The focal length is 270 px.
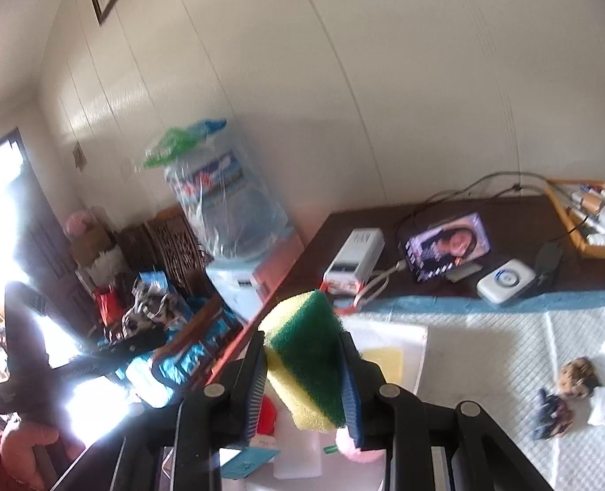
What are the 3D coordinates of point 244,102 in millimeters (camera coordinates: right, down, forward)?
(-181, -455, 767)

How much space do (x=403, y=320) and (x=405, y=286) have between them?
0.240 feet

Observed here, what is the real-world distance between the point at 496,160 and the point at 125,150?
5.291ft

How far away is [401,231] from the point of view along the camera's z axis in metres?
0.58

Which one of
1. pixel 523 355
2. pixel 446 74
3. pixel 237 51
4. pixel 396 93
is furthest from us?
pixel 237 51

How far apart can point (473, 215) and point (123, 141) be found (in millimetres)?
1547

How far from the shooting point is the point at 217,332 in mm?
1059

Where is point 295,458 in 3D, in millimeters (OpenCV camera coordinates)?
(-7, 230, 231)

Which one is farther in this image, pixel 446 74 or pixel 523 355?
pixel 446 74

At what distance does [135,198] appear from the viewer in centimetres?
140.6

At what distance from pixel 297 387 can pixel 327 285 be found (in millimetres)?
381

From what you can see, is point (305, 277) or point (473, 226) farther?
point (305, 277)

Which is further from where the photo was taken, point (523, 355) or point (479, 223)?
point (479, 223)

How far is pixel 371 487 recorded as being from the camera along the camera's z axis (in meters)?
0.18

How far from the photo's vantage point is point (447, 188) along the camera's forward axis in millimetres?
643

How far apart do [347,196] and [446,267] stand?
460mm

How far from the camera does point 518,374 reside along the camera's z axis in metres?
0.21

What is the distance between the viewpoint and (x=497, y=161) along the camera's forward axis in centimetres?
53.1

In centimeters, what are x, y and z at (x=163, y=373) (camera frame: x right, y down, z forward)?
(-51.2, 45.7, 82.5)

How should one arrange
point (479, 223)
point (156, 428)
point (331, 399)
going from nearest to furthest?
1. point (156, 428)
2. point (331, 399)
3. point (479, 223)

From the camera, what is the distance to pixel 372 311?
0.41 metres

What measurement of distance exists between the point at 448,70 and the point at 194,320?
3.690 ft

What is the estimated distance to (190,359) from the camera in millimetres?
943
